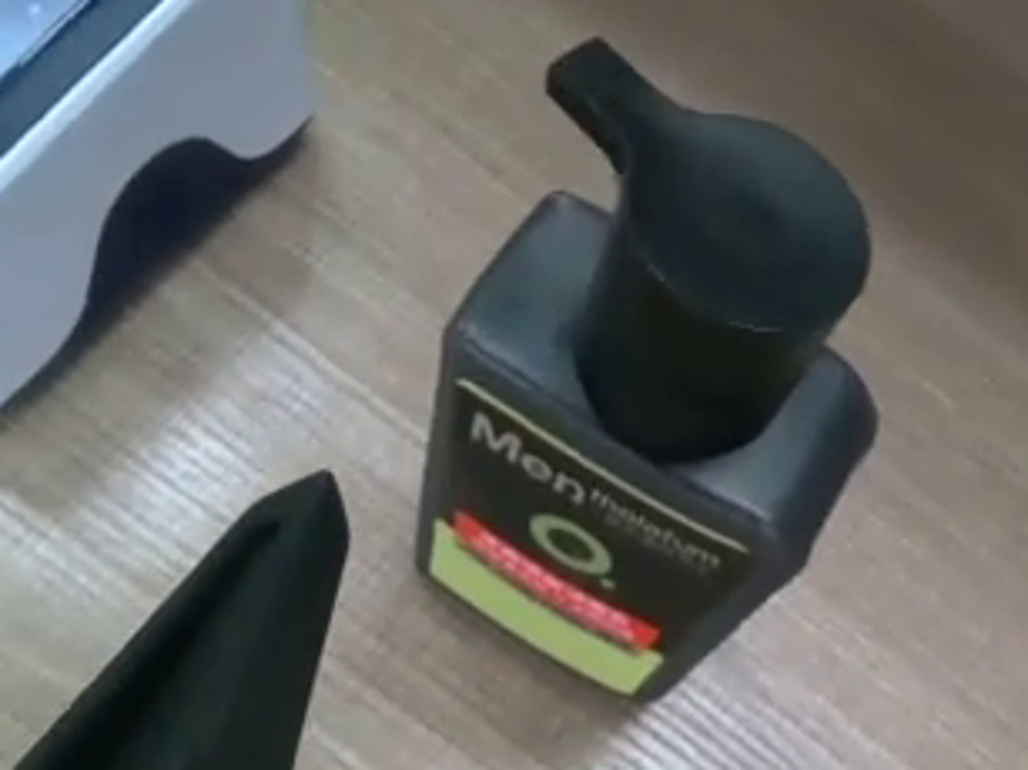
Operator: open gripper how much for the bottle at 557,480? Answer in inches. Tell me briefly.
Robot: Roughly 2.4 inches.
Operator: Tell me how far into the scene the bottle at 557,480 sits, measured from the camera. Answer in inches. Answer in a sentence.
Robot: I'd say 6.9 inches.
